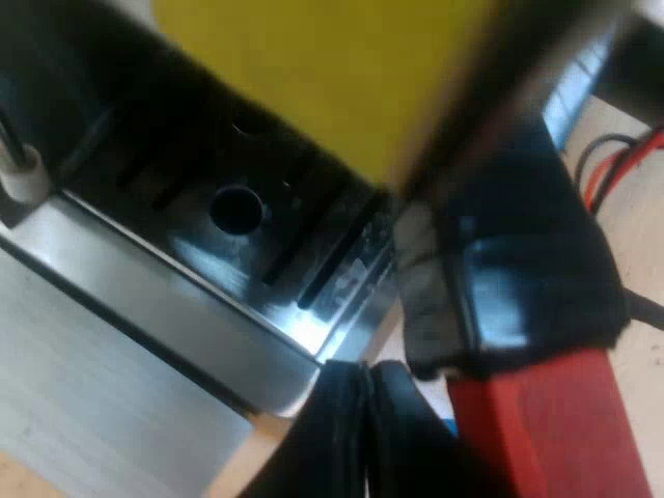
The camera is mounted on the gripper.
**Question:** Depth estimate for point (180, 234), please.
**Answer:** 22 cm from the camera.

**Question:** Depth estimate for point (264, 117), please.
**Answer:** 24 cm from the camera.

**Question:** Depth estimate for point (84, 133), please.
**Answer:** 22 cm from the camera.

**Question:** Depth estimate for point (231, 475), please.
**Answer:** 26 cm from the camera.

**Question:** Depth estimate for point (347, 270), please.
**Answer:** 23 cm from the camera.

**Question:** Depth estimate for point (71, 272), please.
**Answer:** 22 cm from the camera.

